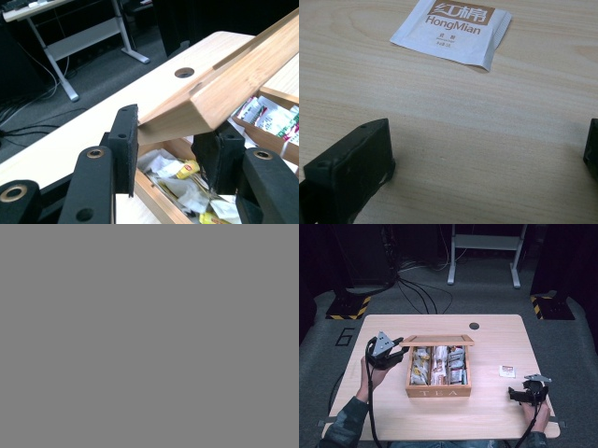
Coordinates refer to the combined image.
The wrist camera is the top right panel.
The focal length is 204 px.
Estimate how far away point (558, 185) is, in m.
0.091
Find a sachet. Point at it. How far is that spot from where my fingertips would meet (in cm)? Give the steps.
Where the fingertips would meet: pixel (484, 123), depth ≈ 11.2 cm
Sachet: pixel (452, 28), depth ≈ 13.2 cm
Ahead = object depth - fingertip depth = 13.2 - 11.2 = 2.0 cm
Right of the fingertips ≈ -1.9 cm
Down from the fingertips ≈ -6.1 cm
Total distance = sqrt(ahead^2 + right^2 + down^2) = sqrt(2.0^2 + (-1.9)^2 + (-6.1)^2) = 6.7 cm
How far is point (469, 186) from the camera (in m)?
0.092
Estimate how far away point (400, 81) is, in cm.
11.8
